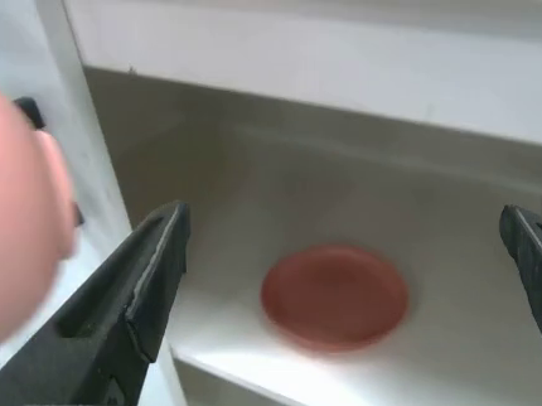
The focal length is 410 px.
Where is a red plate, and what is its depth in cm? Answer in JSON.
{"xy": [334, 296], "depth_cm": 47.5}
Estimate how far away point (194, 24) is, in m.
0.193
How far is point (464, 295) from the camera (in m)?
0.489
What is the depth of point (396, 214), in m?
0.618
